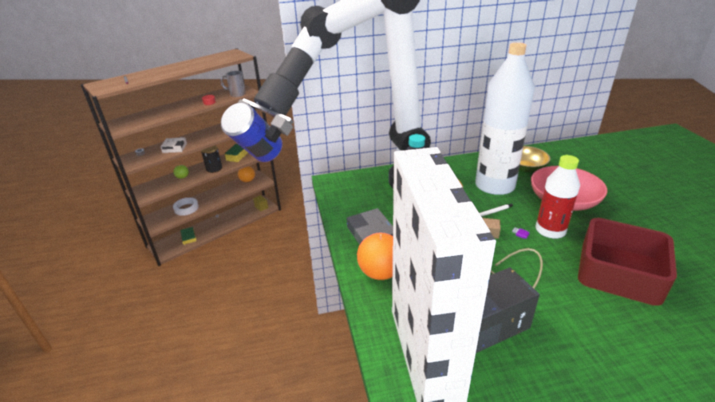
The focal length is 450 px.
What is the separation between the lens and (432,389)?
53.7 cm

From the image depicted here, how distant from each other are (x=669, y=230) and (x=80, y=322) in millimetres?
1967

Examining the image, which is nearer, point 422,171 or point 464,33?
point 422,171

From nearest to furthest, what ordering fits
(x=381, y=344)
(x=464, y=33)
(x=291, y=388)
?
1. (x=381, y=344)
2. (x=464, y=33)
3. (x=291, y=388)

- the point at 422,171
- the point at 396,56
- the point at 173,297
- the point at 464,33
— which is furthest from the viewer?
the point at 173,297

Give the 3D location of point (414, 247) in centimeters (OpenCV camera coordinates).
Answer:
(6.4, 5.2, 50.4)

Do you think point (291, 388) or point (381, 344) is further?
point (291, 388)

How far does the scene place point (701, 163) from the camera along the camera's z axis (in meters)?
1.063

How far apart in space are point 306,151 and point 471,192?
22.00 inches

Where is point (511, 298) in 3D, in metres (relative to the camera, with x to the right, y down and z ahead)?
(0.219, 0.139, 0.639)

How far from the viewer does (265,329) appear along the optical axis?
171.0 cm

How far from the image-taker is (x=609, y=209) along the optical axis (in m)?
0.930

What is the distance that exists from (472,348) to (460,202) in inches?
6.70

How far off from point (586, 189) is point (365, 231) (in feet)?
1.636

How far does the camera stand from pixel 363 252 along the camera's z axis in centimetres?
75.5

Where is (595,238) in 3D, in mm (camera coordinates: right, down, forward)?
(443, 71, 835)

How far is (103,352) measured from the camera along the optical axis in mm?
1649

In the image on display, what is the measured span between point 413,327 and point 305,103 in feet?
2.826

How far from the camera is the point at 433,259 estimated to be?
1.399 feet

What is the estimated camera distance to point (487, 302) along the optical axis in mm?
635

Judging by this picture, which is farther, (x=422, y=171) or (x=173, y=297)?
(x=173, y=297)

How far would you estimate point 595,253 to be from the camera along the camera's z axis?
818 millimetres

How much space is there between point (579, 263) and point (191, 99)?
169.0 cm
